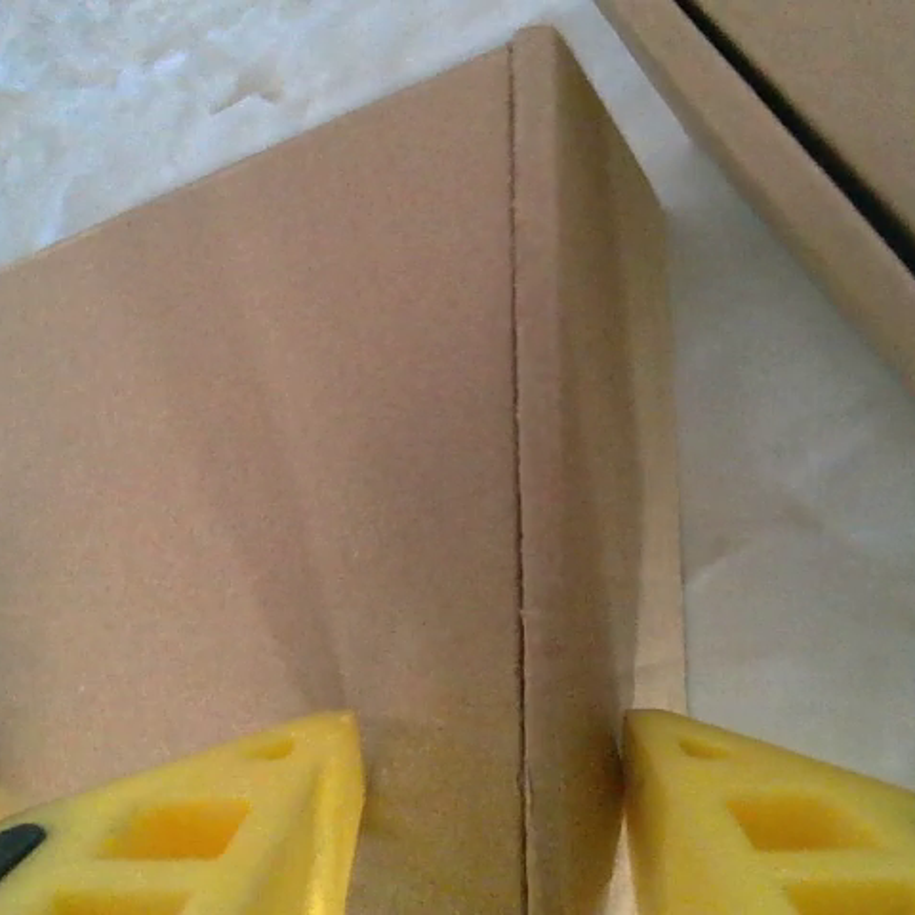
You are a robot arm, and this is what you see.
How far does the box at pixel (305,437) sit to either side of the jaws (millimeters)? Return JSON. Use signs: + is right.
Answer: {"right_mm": -25}
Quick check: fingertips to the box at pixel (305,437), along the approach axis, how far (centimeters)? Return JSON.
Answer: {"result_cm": 2.9}
